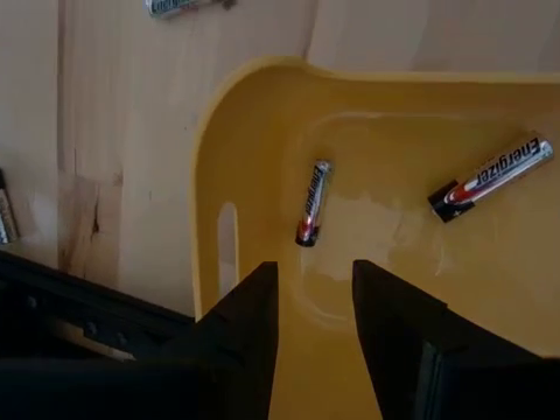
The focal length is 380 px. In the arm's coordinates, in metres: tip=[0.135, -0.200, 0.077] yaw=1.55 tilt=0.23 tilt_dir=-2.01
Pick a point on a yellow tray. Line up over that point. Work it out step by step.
Yellow tray: at (249, 128)
Where the gripper would land: (331, 210)
Offset right in the picture ≈ -0.028 m
Offset up in the picture ≈ 0.040 m
Picture right, in the arm's axes = (cos(yaw), sin(yaw)) = (cos(1.55), sin(1.55)) = (0.021, 1.000)
Picture up, in the arm's axes = (-sin(yaw), cos(yaw)) = (-1.000, 0.021)
Move = offset right · picture right + offset up · picture up = -0.028 · (0.021, 1.000) + 0.040 · (-1.000, 0.021) = (-0.041, -0.027) m
New position = tip + move = (0.135, -0.200) + (-0.041, -0.027) = (0.094, -0.227) m
Length of the move = √((-0.041)² + (-0.027)²) = 0.049 m
Lined up already (within 0.02 m)? 0.049 ≥ 0.02, so no
